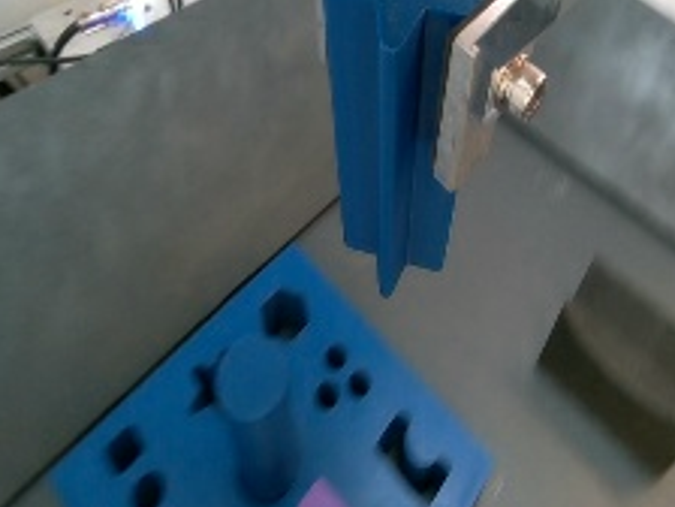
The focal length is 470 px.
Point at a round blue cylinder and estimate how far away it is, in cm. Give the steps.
Pixel: (251, 378)
Edges: (247, 340), (266, 501)
Span in pixels = sqrt((266 - 247)^2 + (501 - 340)^2) = 162 px
True span: about 10.0 cm
Distance from the camera = focal length * true span / span in pixels = 470 * 10.0 / 162 = 29.0 cm
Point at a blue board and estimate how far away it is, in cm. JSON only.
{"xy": [155, 487], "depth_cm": 34.7}
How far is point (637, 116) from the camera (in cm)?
57.8
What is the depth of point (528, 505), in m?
0.39
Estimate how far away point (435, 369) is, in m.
0.45
